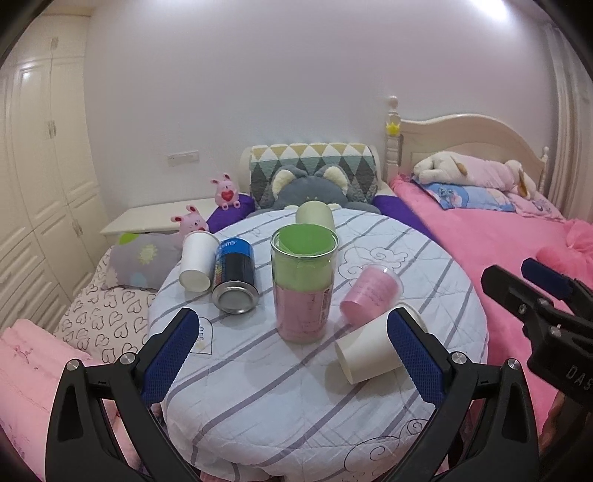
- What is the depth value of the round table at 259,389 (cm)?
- Roughly 20.6 centimetres.
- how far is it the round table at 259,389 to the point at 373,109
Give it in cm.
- Roughly 134.7 centimetres.
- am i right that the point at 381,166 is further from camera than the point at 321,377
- Yep.
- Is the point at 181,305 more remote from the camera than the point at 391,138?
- Nope.
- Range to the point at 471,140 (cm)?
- Roughly 103.0 centimetres.
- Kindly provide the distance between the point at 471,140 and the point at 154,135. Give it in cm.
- Roughly 209.9 centimetres.
